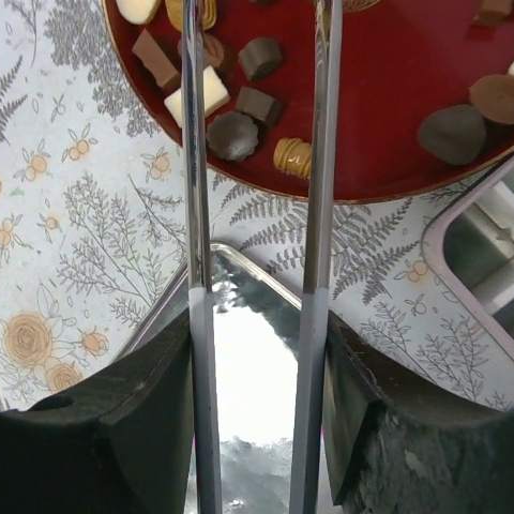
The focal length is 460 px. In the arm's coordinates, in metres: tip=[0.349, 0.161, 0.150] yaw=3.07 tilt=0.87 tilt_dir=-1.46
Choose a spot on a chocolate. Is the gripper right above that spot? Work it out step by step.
Chocolate: pixel (261, 53)
Spot straight below the gripper: (309, 287)
Offset right in the picture: about -0.023 m
Offset up in the picture: about 0.135 m
Picture right, in the arm's axes = (cos(yaw), sin(yaw)) = (cos(3.07), sin(3.07)) = (-0.997, 0.072)
Picture up, in the arm's axes = (-sin(yaw), cos(yaw)) = (-0.072, -0.997)
Move = offset right * picture right + offset up * picture up = -0.023 * (-0.997, 0.072) + 0.135 * (-0.072, -0.997) = (0.013, -0.136) m
Goal = tip + move = (0.349, 0.161) + (0.013, -0.136) = (0.362, 0.025) m
Distance to move = sqrt(0.013^2 + (-0.136)^2) = 0.137 m
Lined up (within 0.02 m)? 0.137 >= 0.02, so no
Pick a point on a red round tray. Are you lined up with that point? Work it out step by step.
Red round tray: pixel (416, 50)
Spot straight below the gripper: (309, 287)
Offset right in the picture: about 0.063 m
Offset up in the picture: about 0.138 m
Picture right, in the arm's axes = (cos(yaw), sin(yaw)) = (cos(3.07), sin(3.07)) = (-0.997, 0.072)
Picture up, in the arm's axes = (-sin(yaw), cos(yaw)) = (-0.072, -0.997)
Move = offset right * picture right + offset up * picture up = 0.063 * (-0.997, 0.072) + 0.138 * (-0.072, -0.997) = (-0.073, -0.133) m
Goal = tip + move = (0.349, 0.161) + (-0.073, -0.133) = (0.276, 0.028) m
Distance to move = sqrt((-0.073)^2 + (-0.133)^2) = 0.152 m
Lined up (within 0.02 m)? 0.152 >= 0.02, so no
